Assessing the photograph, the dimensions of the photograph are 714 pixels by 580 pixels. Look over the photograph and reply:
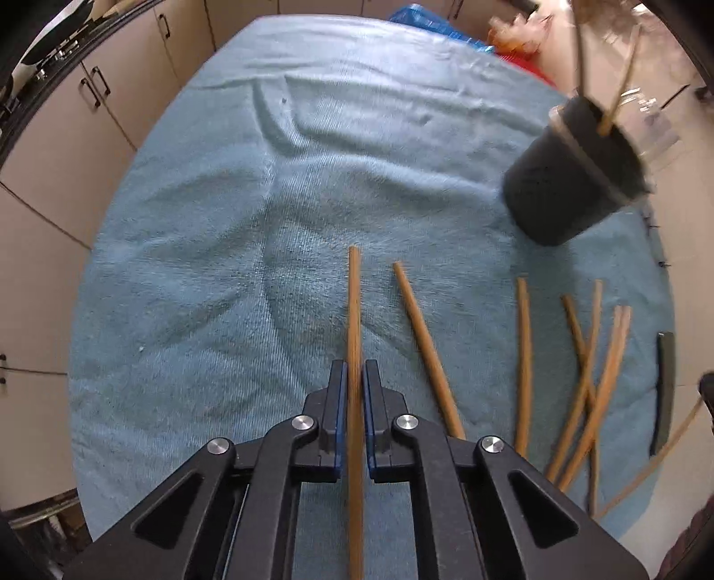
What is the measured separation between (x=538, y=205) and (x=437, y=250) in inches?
3.22

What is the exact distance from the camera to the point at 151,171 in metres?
0.148

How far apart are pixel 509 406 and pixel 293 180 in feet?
0.642

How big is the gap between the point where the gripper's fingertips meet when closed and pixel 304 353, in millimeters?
27

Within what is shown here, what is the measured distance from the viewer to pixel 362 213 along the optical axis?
158mm

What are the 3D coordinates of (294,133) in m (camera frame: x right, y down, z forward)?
(-0.044, -0.118, 0.169)

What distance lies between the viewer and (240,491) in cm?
6.1

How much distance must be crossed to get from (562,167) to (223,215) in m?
0.207

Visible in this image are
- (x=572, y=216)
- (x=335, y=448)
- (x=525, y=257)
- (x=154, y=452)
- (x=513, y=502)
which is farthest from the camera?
(x=525, y=257)

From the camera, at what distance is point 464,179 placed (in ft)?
0.578

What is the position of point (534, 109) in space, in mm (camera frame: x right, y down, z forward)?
(226, -237, 229)

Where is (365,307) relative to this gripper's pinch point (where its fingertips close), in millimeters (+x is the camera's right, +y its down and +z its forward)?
(6, -30, 14)

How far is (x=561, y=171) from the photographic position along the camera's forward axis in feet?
0.380

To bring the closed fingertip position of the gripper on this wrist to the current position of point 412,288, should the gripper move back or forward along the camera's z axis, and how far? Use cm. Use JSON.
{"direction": "forward", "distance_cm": 2.0}

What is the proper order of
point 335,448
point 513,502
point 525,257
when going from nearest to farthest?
point 513,502 → point 335,448 → point 525,257

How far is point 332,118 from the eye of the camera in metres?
0.176

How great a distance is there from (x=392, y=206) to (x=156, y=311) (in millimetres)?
155

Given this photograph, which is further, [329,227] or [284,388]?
[329,227]

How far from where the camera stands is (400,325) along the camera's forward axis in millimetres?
145

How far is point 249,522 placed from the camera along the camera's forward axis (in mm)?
41

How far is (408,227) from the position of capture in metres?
0.160

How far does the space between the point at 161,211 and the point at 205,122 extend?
0.088m

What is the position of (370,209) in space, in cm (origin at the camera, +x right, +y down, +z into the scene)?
(0.9, -5.3, 15.9)

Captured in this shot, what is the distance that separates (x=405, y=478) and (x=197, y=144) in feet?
0.766

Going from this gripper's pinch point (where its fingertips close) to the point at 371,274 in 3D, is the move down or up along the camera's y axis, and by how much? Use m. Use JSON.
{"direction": "up", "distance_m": 0.047}

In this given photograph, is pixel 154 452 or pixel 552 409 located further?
pixel 552 409

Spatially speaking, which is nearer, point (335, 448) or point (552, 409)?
point (335, 448)
